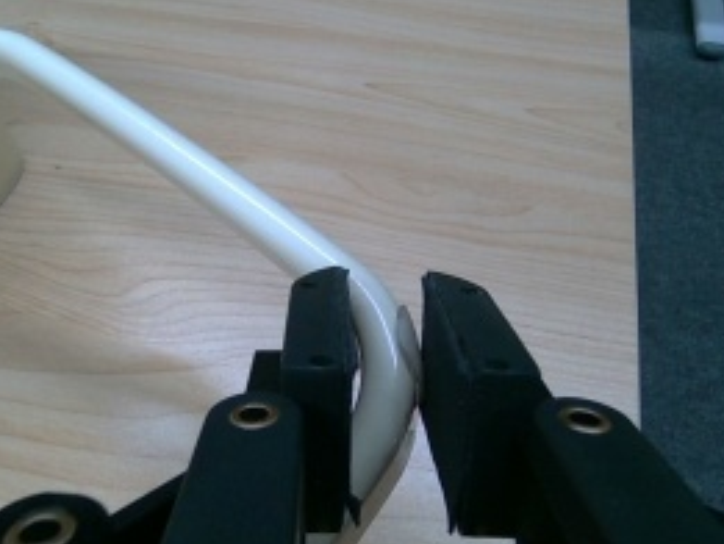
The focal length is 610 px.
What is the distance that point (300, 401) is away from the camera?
0.238 feet

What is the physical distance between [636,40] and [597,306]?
1.449 m

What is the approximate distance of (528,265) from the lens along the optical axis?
0.228 meters

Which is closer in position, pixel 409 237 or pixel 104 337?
pixel 104 337

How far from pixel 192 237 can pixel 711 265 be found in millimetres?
1041

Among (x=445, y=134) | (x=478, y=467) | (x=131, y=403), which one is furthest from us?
(x=445, y=134)

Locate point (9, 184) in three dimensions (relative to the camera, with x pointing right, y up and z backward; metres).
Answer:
(-0.149, 0.037, -0.246)

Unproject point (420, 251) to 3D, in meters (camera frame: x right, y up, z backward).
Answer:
(0.022, 0.008, -0.231)

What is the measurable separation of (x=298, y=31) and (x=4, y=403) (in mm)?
228

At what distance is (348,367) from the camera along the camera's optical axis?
0.074 m

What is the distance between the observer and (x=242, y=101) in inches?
11.17

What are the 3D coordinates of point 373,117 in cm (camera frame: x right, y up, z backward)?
(0.5, 7.0, -27.6)

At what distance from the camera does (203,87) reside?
0.291m

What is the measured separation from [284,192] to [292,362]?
182 mm

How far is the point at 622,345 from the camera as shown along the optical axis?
0.207 meters

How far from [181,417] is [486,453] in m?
0.138

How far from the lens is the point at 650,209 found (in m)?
1.115

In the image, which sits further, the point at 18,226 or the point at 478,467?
the point at 18,226

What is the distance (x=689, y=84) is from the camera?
4.379 ft

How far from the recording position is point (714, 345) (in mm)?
952

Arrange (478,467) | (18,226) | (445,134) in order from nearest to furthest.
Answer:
1. (478,467)
2. (18,226)
3. (445,134)

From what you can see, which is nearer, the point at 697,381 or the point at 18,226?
the point at 18,226
